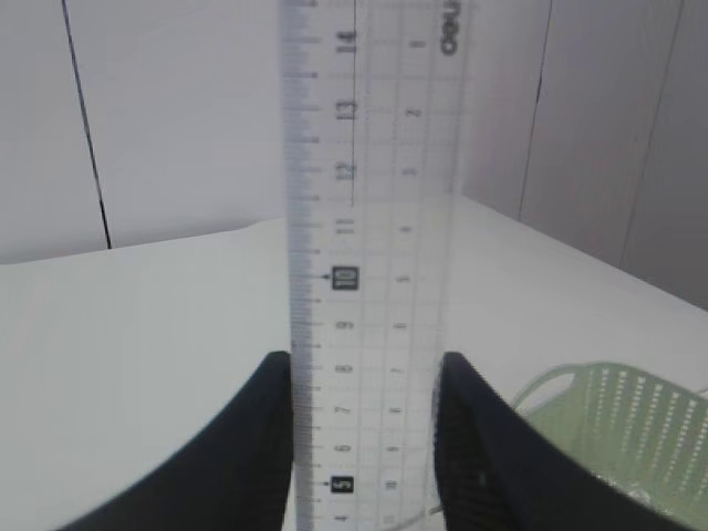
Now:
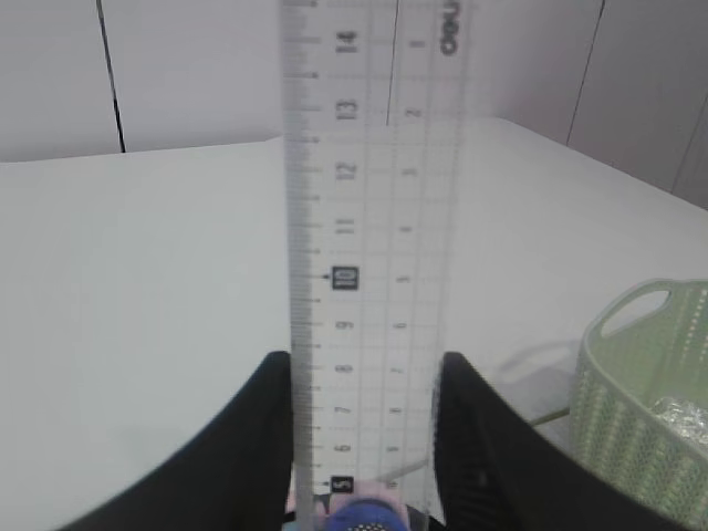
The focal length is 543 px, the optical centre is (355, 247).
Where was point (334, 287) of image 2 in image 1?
moved
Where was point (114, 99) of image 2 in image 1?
[100, 200]
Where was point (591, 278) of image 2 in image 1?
[530, 351]
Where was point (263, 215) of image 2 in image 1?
[239, 305]
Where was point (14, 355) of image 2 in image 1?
[18, 457]
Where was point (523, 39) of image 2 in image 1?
[471, 126]
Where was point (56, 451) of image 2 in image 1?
out of view
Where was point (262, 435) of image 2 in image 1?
on the gripper
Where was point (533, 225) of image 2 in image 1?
[482, 301]
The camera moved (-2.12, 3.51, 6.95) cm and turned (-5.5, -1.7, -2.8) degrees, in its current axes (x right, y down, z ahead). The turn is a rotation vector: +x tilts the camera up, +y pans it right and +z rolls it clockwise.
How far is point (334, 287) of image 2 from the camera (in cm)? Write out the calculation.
In image 1: it moved, so can't triangulate
Estimated depth ≈ 10.5 cm
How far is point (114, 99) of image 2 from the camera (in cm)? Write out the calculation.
In image 1: (100, 200)
Lens distortion: small
Corrected for the turn = (100, 200) rotated by (5.5, 1.7, 2.8) degrees = (120, 136)
Shift in y = 136 - 99 = 37 px
Pixels from centre = 136 - 247 = -111 px
Depth = (focal length × move down - pixels from centre × move ahead) / shift = (543 × 3.51 - (-111) × 6.95) / 37 = (1905.93 - (-771.45)) / 37 = 2677.38 / 37 = 72.4 cm
